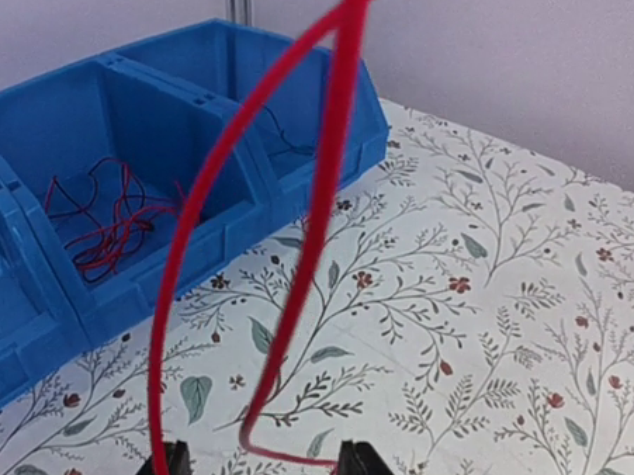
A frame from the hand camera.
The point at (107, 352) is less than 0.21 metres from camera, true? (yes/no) no
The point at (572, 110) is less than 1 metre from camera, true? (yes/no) yes
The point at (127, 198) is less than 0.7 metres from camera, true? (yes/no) yes
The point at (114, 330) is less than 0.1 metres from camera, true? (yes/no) no
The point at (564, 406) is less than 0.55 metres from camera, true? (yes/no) yes
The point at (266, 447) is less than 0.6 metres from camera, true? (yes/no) yes
